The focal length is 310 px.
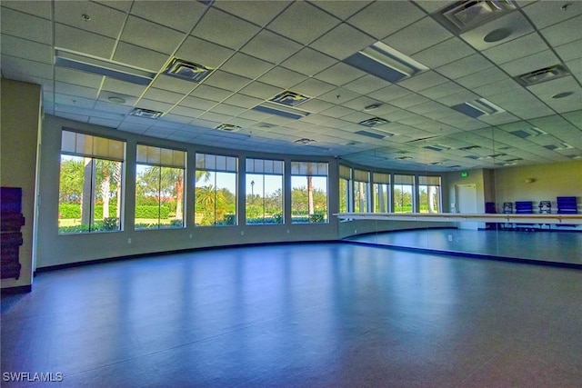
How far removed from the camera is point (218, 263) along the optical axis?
289 inches

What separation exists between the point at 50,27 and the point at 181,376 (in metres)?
3.93

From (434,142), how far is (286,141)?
14.1 ft

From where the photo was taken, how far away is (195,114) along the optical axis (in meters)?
6.65

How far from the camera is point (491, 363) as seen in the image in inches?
98.8

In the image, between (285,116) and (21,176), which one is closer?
(21,176)

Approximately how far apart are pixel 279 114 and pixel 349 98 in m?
1.65

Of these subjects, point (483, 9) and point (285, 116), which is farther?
point (285, 116)

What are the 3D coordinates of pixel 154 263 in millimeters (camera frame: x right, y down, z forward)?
(-3376, 1705, 7535)

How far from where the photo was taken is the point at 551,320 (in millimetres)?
3480

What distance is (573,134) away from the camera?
7477 millimetres

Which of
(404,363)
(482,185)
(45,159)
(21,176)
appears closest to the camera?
(404,363)

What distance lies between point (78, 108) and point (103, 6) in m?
4.03

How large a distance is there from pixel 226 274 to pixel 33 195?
355 centimetres

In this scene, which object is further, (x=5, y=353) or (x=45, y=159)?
(x=45, y=159)

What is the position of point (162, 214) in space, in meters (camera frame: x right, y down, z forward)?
(-3.77, 0.61, 8.95)

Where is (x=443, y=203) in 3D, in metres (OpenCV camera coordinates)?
(4.45, 0.27, 8.91)

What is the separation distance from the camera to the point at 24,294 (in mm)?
4809

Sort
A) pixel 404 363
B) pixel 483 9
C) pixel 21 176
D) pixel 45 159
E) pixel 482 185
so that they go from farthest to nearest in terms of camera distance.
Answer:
pixel 482 185
pixel 45 159
pixel 21 176
pixel 483 9
pixel 404 363

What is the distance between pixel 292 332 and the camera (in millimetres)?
3223

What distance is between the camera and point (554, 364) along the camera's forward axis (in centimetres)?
249

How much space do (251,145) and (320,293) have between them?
6.28 meters

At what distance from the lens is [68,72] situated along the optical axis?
4566 millimetres
